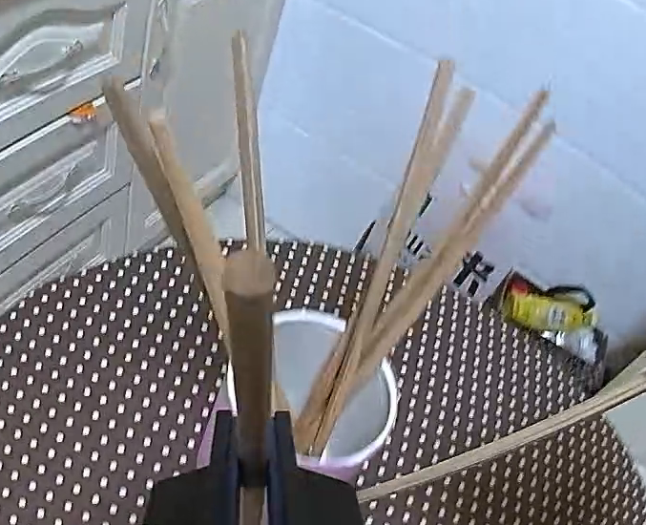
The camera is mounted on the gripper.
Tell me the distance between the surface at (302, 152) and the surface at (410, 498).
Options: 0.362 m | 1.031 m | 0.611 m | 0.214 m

1.031 m

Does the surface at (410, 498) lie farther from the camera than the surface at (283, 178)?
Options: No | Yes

No

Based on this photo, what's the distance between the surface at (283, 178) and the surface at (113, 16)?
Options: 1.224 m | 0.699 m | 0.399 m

0.699 m

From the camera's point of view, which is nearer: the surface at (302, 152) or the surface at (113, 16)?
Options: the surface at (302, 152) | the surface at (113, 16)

the surface at (113, 16)

